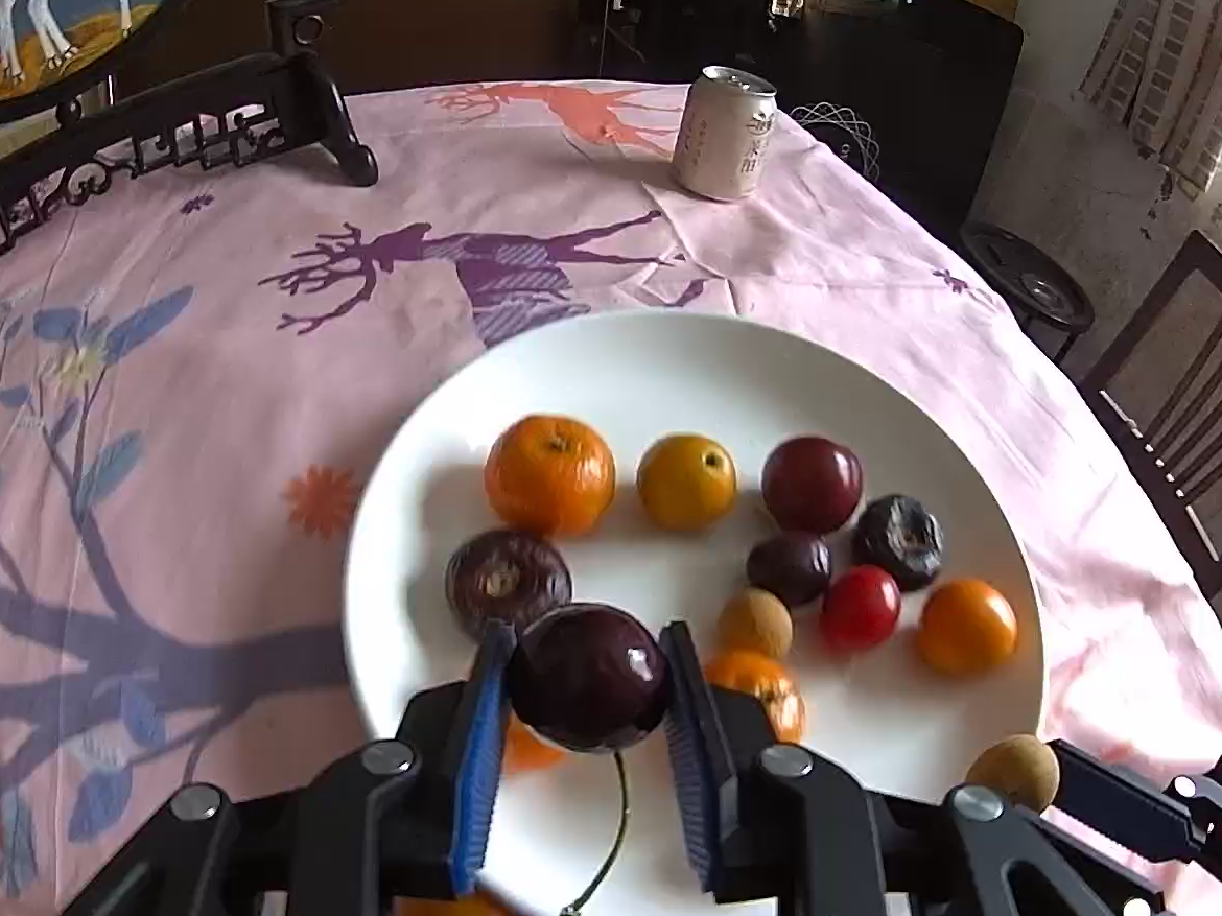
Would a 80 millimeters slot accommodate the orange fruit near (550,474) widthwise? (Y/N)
Y
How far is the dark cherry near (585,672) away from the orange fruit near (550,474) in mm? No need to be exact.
112 millimeters
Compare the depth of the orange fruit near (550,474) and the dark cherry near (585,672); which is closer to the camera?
The dark cherry
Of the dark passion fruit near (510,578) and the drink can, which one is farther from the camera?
The drink can
